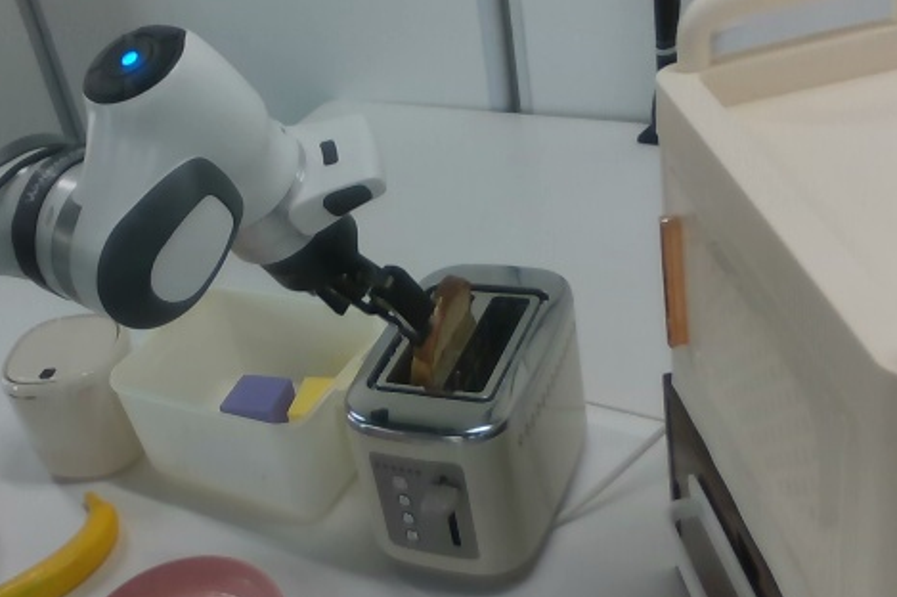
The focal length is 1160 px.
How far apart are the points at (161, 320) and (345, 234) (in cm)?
17.5
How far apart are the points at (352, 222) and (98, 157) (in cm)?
22.5
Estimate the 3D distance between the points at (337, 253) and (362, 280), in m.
0.037
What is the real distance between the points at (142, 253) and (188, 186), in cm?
4.9
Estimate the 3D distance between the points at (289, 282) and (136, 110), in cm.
21.2
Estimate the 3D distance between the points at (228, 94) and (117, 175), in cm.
8.5
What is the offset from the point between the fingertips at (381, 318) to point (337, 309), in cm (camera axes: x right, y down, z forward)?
-3.6, -0.8, 1.9
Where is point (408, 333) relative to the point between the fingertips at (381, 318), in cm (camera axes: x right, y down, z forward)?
1.7, 1.2, -4.7
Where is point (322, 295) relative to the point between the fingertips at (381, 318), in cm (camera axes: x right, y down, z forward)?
-4.9, -1.9, -0.1
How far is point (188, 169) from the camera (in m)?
0.697
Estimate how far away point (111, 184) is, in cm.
68.6
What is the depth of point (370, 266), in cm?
85.7
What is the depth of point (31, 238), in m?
0.727
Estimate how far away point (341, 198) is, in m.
0.776
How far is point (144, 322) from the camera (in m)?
0.716
